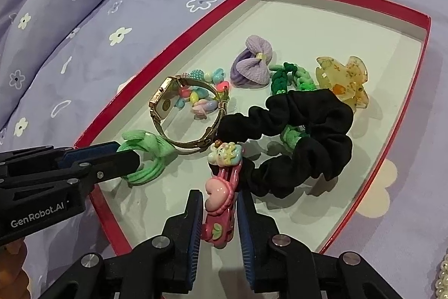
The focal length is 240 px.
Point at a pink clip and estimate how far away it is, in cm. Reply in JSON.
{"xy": [217, 231], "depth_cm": 12.0}
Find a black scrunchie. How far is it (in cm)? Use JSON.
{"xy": [321, 152], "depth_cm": 10.5}
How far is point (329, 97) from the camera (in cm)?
11.5
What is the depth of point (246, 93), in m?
0.187
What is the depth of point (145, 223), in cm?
15.7
